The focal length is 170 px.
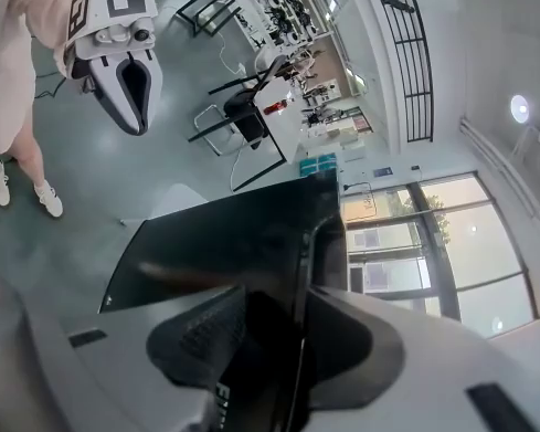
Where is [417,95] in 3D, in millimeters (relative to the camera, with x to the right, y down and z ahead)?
(3571, -2866, 2602)

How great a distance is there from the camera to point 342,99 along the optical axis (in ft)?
23.443

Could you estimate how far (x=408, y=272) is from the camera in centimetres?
252.8

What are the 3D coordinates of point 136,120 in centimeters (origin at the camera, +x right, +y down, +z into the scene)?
(-15.3, -10.5, 14.4)

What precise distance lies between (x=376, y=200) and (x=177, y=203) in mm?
4346

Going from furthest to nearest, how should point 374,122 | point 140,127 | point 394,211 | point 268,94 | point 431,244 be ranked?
point 374,122
point 394,211
point 431,244
point 268,94
point 140,127

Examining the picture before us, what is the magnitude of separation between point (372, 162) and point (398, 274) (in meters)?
3.009

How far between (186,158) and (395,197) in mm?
4377

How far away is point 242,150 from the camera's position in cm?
210.6

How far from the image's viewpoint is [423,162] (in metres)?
3.184

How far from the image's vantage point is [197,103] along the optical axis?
147.1 cm

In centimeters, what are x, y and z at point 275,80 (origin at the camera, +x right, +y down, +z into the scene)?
(4.8, -146.0, 147.8)

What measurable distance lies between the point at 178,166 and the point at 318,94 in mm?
8639

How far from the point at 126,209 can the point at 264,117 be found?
117.3 centimetres

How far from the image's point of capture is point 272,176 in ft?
9.203

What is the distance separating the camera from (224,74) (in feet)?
6.090

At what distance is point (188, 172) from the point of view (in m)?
1.382

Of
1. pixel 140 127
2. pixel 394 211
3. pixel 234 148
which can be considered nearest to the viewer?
pixel 140 127

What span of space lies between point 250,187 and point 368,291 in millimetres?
2851

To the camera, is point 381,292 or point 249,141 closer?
point 249,141

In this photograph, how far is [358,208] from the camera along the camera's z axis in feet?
12.597

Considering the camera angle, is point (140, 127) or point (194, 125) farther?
point (194, 125)

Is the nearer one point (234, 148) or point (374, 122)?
point (234, 148)
